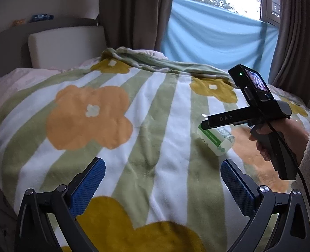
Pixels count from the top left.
Prompt: Which of the cup at (x=217, y=138) or the white headboard cushion at (x=65, y=46) is the shorter distance from the camera?
A: the cup
B: the white headboard cushion
Response: A: the cup

Prompt: Need the farther of point (x=259, y=23) and point (x=77, y=203) from the camera.
A: point (x=77, y=203)
B: point (x=259, y=23)
Response: B: point (x=259, y=23)

Prompt: Is it point (x=193, y=136) or point (x=204, y=186) that's closer to the camera?
A: point (x=204, y=186)
B: point (x=193, y=136)
Response: A: point (x=204, y=186)

Prompt: If I'm looking through this camera, how far away is point (x=154, y=50)?
A: 98.8 centimeters
B: 65.9 centimeters
Response: A: 98.8 centimeters

